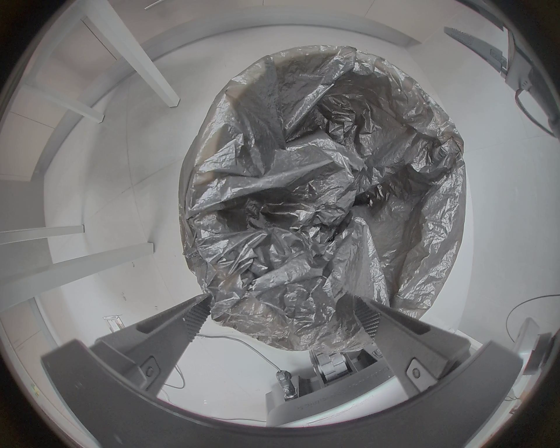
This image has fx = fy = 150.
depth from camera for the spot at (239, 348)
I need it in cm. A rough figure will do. Around 34 cm
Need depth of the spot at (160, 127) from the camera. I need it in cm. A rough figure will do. Around 28 cm
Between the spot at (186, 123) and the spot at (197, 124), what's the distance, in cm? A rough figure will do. Around 3 cm
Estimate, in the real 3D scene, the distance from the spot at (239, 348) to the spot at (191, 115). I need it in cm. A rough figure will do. Around 62 cm
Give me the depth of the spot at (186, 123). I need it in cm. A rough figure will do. Around 29 cm
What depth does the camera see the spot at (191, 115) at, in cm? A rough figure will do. Around 28 cm
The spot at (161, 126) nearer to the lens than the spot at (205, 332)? Yes
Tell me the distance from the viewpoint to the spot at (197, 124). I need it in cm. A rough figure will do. Around 29 cm
